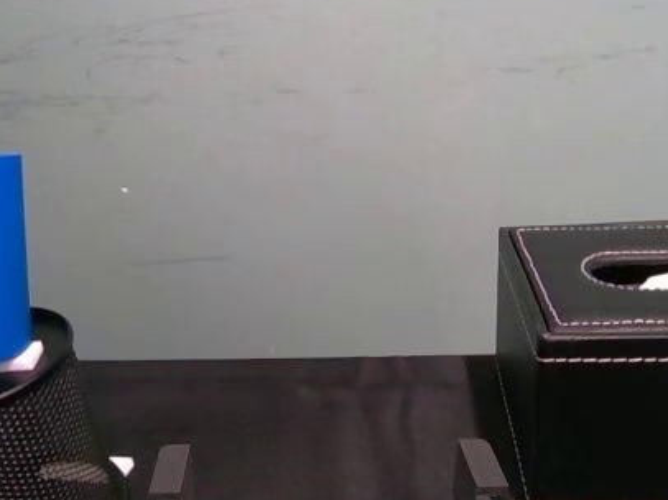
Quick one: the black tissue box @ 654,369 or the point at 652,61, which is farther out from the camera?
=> point at 652,61
